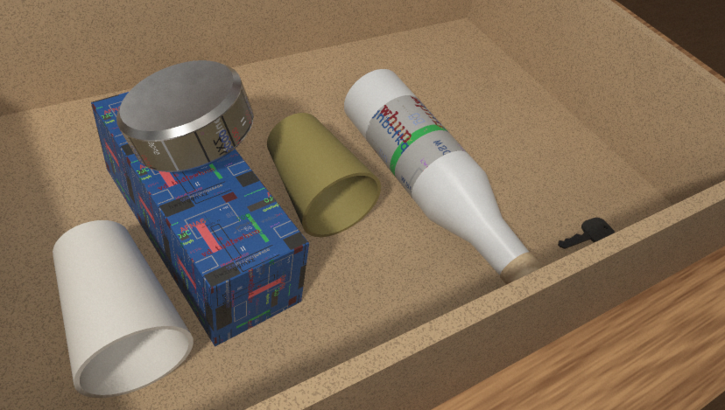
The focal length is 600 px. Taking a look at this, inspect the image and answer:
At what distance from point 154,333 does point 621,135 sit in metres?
0.47

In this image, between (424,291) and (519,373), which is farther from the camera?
(424,291)

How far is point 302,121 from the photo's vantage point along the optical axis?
1.589 ft

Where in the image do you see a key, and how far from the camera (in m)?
(590, 232), 0.530 m

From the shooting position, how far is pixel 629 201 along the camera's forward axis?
569 mm

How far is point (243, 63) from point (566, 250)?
14.28 inches

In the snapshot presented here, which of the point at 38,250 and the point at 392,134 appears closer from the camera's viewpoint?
the point at 38,250

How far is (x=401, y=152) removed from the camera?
50.1 cm

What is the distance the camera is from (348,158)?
18.00 inches

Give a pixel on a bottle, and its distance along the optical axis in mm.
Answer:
(435, 170), 480 mm

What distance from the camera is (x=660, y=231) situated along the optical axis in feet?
1.26

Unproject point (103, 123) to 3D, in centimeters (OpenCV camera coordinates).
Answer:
(-18.7, -5.9, 43.6)

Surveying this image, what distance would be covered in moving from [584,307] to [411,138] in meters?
0.19

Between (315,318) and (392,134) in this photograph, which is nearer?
(315,318)

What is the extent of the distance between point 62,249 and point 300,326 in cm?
16.4

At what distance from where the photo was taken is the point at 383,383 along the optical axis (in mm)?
307

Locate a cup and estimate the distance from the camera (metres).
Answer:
(115,311), 0.344 metres

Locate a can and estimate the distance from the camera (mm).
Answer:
(186, 116), 376 mm

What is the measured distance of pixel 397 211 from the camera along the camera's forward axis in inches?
20.37

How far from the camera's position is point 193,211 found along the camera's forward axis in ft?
1.29

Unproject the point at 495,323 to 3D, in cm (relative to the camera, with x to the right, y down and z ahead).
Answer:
(7.4, 6.7, 33.7)
